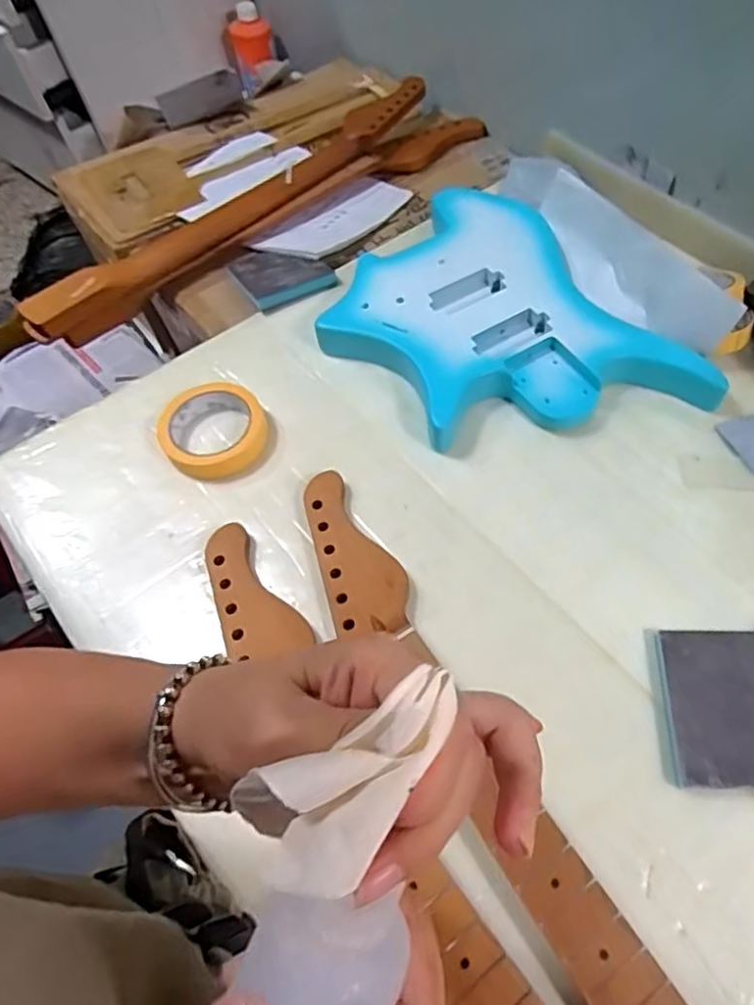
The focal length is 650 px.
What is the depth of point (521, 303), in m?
0.673
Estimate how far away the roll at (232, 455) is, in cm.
63.9
